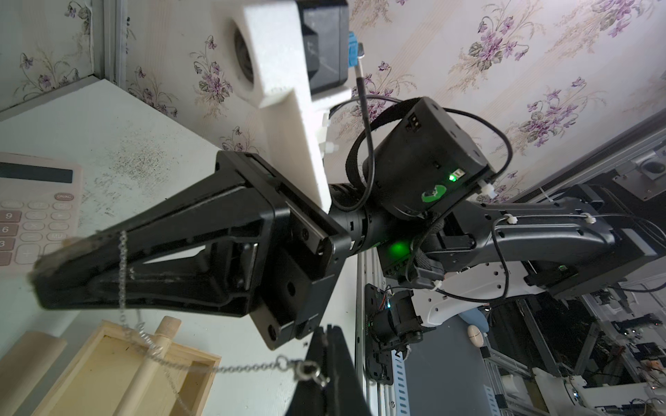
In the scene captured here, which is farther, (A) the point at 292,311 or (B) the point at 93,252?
(A) the point at 292,311

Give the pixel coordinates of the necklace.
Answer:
(245, 368)

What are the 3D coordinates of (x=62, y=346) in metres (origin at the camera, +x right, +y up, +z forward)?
(-0.138, -0.069, 0.120)

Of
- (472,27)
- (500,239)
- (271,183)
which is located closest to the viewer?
(271,183)

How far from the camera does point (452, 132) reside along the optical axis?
140 millimetres

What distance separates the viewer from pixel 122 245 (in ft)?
0.290

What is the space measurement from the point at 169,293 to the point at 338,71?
0.121 metres

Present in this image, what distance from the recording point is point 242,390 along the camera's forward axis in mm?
352

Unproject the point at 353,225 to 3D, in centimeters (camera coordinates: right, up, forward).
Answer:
(1.7, -1.3, 16.1)

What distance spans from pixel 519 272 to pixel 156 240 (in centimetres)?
43.8

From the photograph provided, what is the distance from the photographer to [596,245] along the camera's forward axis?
0.252 metres

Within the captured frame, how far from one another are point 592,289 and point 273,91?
42.8 cm

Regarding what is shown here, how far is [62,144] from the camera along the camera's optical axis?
1.273 ft

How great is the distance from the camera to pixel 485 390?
67.0cm

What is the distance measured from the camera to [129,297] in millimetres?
98

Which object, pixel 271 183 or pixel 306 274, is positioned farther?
pixel 271 183

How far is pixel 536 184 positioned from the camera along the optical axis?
63.2 centimetres

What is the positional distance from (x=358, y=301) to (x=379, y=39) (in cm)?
54.6
